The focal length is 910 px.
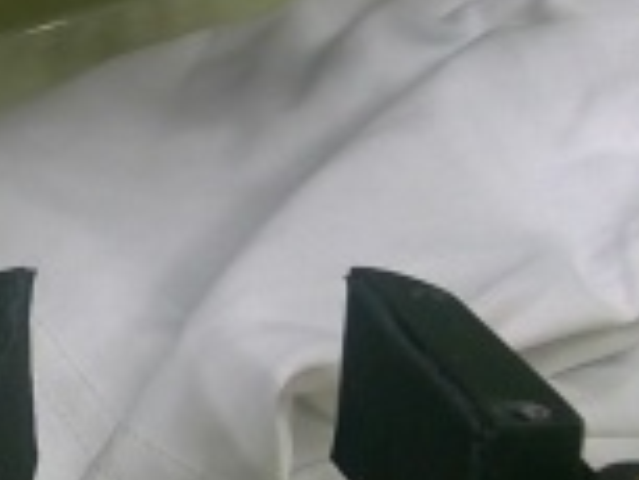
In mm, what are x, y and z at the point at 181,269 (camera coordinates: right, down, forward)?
(-28, 6, 181)

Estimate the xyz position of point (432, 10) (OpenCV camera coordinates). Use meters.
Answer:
(0.027, -0.059, 0.249)

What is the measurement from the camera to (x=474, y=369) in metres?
0.08

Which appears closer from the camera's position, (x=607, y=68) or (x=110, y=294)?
(x=110, y=294)

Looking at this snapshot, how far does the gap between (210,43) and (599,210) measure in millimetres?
101

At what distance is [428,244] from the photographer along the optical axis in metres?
0.18

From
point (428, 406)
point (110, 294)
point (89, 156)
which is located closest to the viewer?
point (428, 406)

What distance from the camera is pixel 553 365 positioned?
0.594 feet

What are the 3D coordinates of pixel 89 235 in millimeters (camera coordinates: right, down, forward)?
(-47, -1, 184)

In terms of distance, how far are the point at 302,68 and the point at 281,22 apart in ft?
0.07

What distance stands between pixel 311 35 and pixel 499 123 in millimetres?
58

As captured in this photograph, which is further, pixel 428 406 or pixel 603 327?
pixel 603 327

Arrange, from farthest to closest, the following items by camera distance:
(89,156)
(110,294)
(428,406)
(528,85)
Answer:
(528,85), (89,156), (110,294), (428,406)

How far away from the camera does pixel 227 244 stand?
188 mm

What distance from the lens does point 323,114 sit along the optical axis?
220mm

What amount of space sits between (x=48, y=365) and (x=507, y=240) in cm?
9.1

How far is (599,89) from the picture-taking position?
0.735ft

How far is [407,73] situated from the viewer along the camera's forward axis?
23.2 cm

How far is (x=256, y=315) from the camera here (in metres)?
0.14

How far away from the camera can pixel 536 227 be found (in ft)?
0.63

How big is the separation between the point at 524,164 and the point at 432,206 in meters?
0.03

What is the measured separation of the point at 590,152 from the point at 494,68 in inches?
1.10

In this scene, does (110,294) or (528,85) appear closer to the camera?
(110,294)
